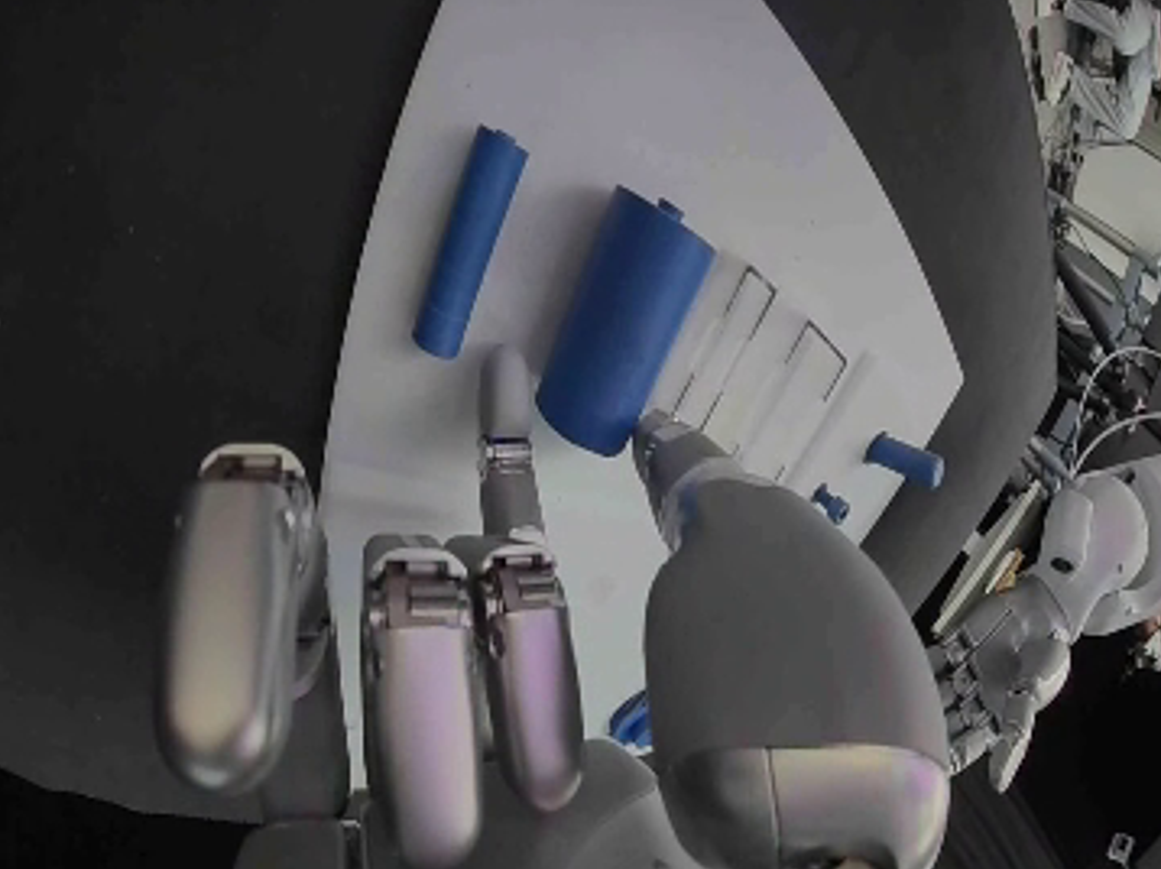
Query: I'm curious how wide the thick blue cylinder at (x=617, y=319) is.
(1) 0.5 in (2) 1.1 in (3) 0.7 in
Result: (2) 1.1 in
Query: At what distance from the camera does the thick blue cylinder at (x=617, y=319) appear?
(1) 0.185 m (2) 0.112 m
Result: (2) 0.112 m
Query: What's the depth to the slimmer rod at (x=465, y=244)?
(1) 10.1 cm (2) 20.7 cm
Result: (1) 10.1 cm
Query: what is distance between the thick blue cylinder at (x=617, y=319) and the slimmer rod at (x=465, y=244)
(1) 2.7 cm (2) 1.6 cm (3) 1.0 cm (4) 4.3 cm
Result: (4) 4.3 cm
